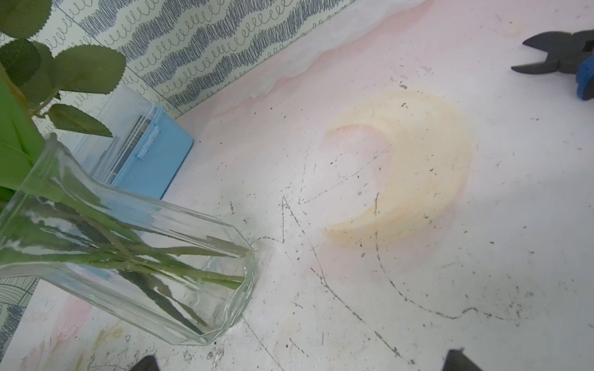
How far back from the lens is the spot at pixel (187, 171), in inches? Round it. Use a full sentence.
In camera coordinates, the spot at pixel (187, 171) has a depth of 18 in.
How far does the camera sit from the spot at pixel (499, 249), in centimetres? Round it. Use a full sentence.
The spot at pixel (499, 249) has a depth from the camera of 17 cm.
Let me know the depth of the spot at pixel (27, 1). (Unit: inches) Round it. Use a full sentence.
The distance from the camera to the spot at pixel (27, 1) is 8 in.
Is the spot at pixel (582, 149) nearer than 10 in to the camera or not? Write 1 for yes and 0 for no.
1
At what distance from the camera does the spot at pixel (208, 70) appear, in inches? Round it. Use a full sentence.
Looking through the camera, the spot at pixel (208, 70) is about 22 in away.
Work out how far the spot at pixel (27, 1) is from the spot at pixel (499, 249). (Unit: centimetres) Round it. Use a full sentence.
Going straight from the spot at pixel (27, 1) to the spot at pixel (499, 249) covers 35 cm.
